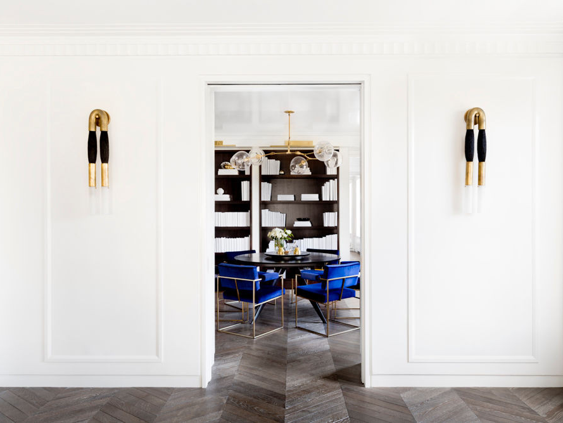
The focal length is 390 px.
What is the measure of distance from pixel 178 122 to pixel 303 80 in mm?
965

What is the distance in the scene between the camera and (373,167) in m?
2.85

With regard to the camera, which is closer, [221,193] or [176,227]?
[176,227]

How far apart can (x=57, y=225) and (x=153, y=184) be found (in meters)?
0.76

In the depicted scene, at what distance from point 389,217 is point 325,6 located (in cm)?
149

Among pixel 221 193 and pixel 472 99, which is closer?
pixel 472 99

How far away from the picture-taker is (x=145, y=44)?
9.47 ft

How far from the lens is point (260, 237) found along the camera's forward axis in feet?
21.6

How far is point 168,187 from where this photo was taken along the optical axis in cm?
289

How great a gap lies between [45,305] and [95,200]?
33.5 inches

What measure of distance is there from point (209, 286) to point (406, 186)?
1.67 meters

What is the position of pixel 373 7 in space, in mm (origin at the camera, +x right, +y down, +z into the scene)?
(601, -1330, 2560)

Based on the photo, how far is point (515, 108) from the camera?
2.81 meters

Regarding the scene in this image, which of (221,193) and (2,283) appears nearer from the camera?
(2,283)

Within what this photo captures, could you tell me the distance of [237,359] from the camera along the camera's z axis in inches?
135

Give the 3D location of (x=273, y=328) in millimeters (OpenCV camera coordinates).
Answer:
(-82, 1276, 4307)

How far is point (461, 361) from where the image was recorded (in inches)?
111

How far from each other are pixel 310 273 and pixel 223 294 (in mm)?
1171

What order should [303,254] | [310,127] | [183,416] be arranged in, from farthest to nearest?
[310,127], [303,254], [183,416]

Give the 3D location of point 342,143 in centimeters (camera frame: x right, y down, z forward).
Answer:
(102, -113, 652)

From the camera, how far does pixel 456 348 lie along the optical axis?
112 inches

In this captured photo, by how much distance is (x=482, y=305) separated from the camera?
2834 millimetres

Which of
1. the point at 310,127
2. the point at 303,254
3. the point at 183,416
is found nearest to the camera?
the point at 183,416
